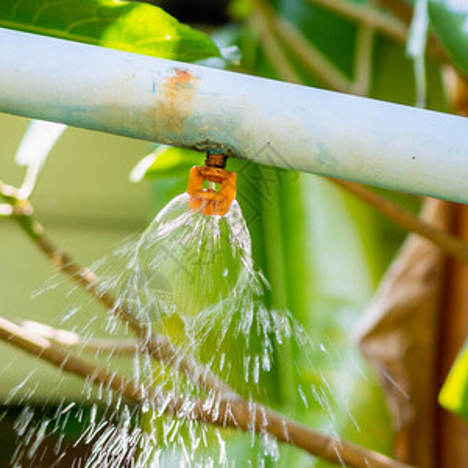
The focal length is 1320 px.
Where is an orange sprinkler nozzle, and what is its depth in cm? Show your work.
Pixel: (211, 195)
Edges: (206, 166), (216, 214)
Span in pixels = √((216 - 206)² + (214 - 166)²) = 49 px
True span ≈ 1.5 cm
Distance from the camera = focal length × true span / span in pixels = 1320 × 1.5 / 49 = 40.4 cm
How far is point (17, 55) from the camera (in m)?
0.355
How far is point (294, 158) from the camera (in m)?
0.360
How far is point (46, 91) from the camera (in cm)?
35.6
